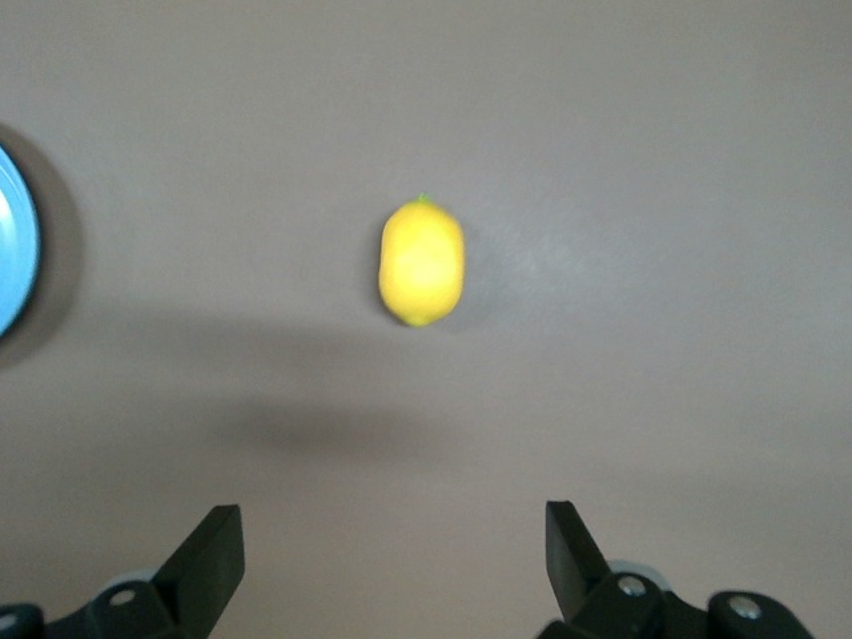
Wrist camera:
Estimate how much forward motion is left before the fingertips draw even with the blue plate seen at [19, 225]. Reply in plain English. -> 22.1 cm along the approach axis.
Checking alignment with the blue plate: does the arm go left or right? Reply in plain English. -> Easy: left.
how far left or right do the fingers have to go to be in line with the lemon
Reply in plain English. -> Just about 0.7 cm right.
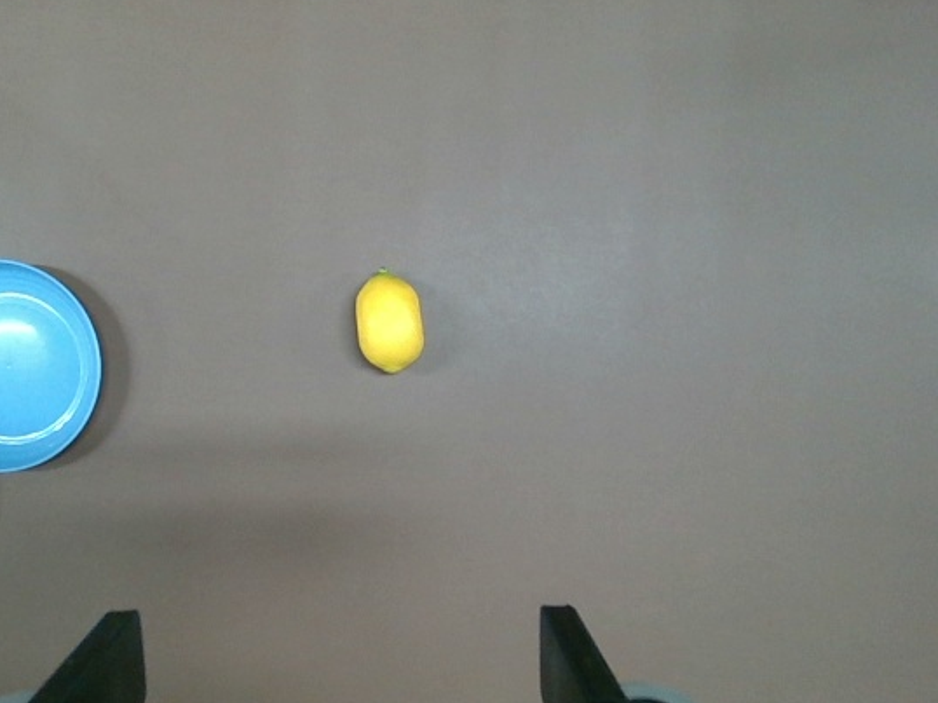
Estimate how much forward motion is left before the fingertips draw even with the yellow lemon. Reply in plain English. -> 41.8 cm along the approach axis.
Checking alignment with the yellow lemon: does the arm go left or right? Reply in plain English. -> Easy: right.
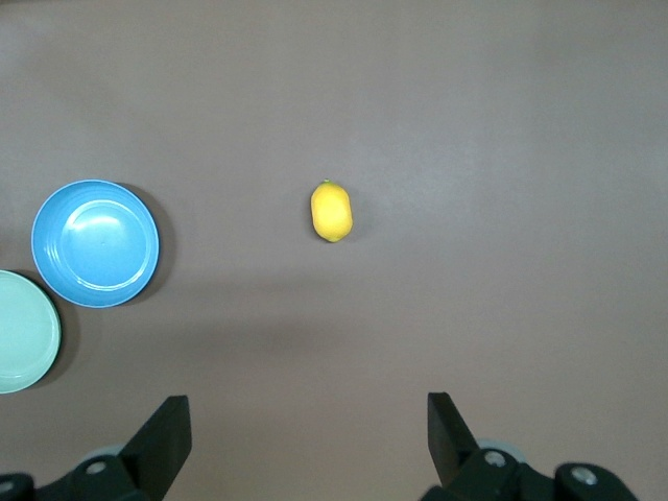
Estimate how much forward motion is left before the fingertips draw even with the lemon. Reply in plain English. -> 41.8 cm along the approach axis.
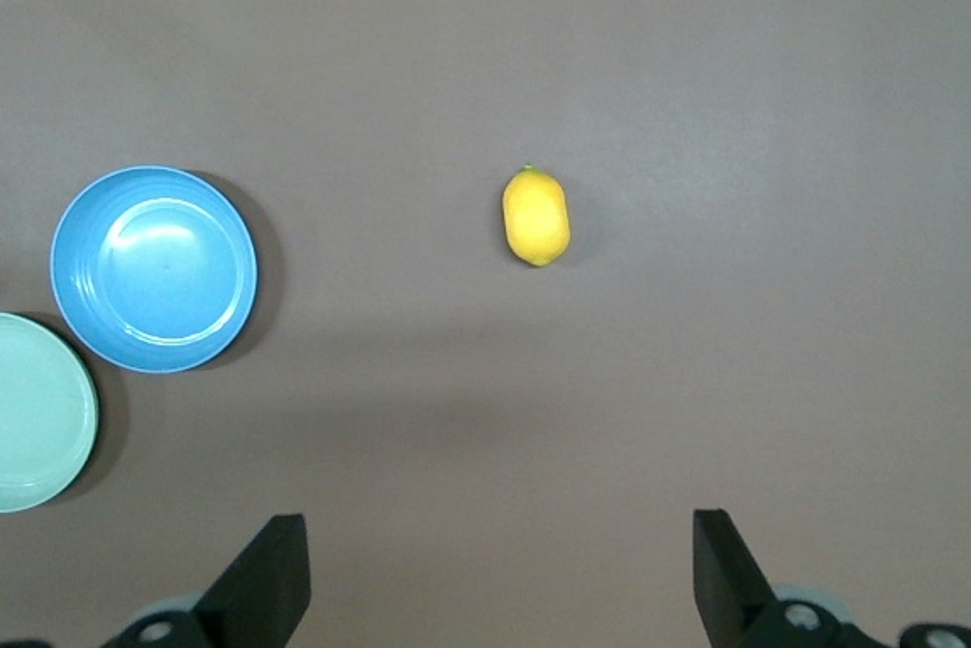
Estimate how much forward motion is left before the fingertips draw even with the lemon. Reply in plain English. -> 41.7 cm along the approach axis.
